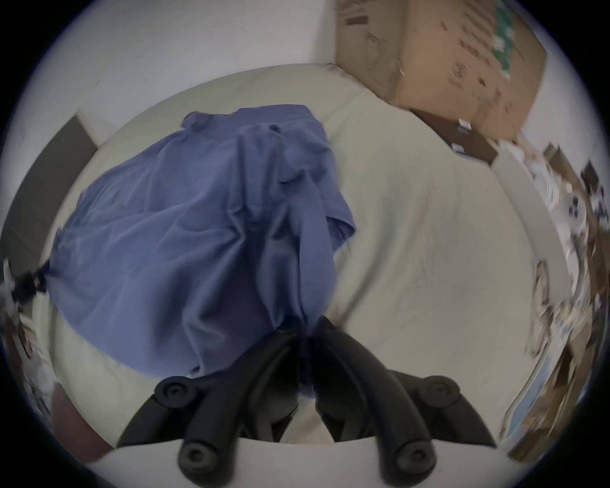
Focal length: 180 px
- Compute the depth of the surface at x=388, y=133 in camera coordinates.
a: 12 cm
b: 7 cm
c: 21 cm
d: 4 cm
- c
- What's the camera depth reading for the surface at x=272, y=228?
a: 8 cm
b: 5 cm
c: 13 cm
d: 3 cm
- c
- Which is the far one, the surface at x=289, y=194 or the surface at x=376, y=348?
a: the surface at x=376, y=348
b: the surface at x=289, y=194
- b
